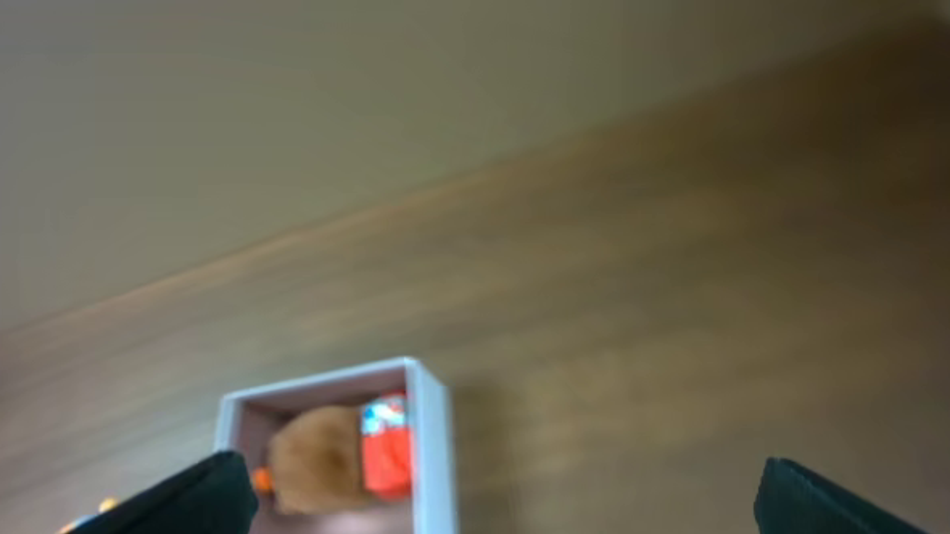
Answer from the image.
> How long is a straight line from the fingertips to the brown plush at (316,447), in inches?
16 inches
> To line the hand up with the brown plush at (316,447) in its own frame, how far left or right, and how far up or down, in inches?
left by 6 inches / down by 10 inches
